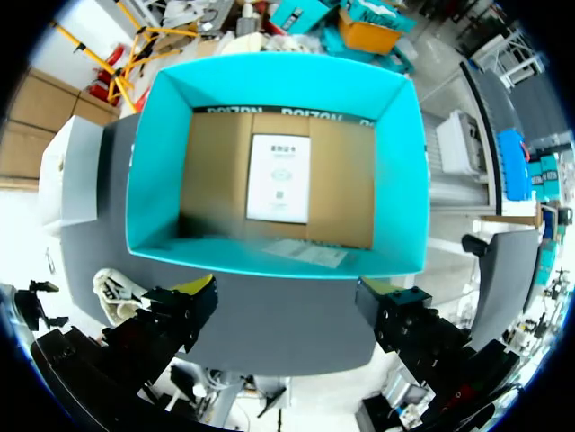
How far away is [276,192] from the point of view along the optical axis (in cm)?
34.4

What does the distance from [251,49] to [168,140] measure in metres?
0.288

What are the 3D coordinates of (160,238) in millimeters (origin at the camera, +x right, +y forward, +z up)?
(-216, 271, -44)

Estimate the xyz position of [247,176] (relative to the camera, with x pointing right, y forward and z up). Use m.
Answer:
(-0.073, 0.343, 0.066)

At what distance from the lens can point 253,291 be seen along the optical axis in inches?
13.69

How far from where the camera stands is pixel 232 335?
349 mm

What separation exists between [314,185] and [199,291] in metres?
0.291

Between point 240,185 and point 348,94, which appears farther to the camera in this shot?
point 240,185

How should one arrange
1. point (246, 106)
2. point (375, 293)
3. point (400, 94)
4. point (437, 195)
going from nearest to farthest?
point (375, 293), point (400, 94), point (246, 106), point (437, 195)

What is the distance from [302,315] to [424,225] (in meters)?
0.285

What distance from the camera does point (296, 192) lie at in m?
0.344

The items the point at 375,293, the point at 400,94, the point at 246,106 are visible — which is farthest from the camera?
the point at 246,106

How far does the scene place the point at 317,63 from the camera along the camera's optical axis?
0.665 ft

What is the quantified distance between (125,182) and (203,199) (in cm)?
25.0

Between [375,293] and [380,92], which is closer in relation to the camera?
[375,293]

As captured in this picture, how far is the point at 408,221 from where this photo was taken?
230 millimetres

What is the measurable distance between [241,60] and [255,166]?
192 mm

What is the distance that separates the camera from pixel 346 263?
235 millimetres

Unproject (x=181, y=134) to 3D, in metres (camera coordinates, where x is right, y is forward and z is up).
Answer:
(-0.207, 0.312, 0.153)

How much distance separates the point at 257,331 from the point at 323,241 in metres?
0.241

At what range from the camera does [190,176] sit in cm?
34.0

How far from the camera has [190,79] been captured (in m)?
0.230
